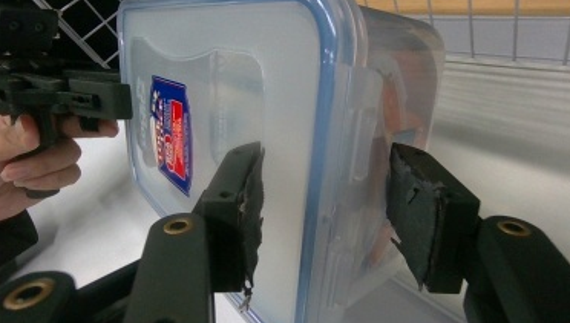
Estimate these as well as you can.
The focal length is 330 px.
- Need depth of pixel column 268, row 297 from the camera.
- 10.0 cm
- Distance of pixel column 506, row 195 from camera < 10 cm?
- no
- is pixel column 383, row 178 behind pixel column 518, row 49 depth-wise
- no
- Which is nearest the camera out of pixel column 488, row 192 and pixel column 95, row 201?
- pixel column 488, row 192
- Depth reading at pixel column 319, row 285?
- 8.9 cm
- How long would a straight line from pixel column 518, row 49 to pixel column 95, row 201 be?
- 39.4 cm
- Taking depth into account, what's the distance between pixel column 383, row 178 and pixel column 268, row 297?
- 5.0 cm
